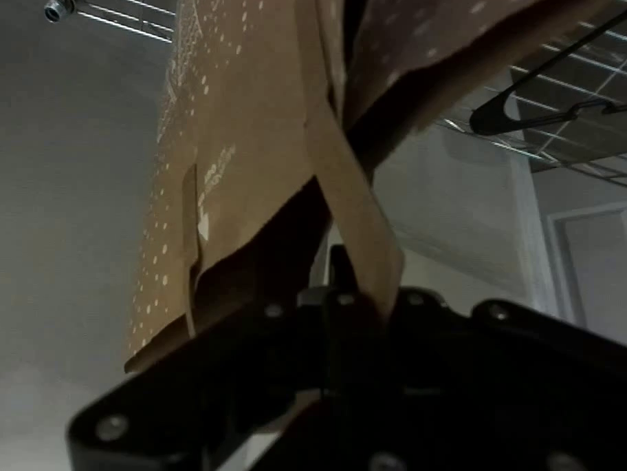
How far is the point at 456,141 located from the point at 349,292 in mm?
850

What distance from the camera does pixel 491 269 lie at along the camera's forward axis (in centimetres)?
80.8

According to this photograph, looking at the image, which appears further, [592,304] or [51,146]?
[592,304]

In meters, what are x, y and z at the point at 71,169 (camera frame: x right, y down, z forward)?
(-0.277, -0.075, 0.554)

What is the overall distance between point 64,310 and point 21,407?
0.313ft

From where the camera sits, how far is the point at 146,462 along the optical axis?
0.082 metres

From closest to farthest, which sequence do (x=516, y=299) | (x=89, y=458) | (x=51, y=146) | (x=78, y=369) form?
(x=89, y=458) → (x=78, y=369) → (x=51, y=146) → (x=516, y=299)

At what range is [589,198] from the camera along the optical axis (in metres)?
1.618

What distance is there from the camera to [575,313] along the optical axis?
5.023 ft

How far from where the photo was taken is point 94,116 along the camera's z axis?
1.972 ft

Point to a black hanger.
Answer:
(494, 117)

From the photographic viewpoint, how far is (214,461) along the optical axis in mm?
96

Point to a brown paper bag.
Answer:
(249, 104)

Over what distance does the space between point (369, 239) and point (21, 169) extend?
524 millimetres

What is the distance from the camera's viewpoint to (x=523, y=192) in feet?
3.114

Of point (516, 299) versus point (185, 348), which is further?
point (516, 299)

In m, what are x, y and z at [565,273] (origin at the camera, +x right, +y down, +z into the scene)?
(0.753, 0.115, 1.595)

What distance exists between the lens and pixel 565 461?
0.242 feet

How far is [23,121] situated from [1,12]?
0.589ft
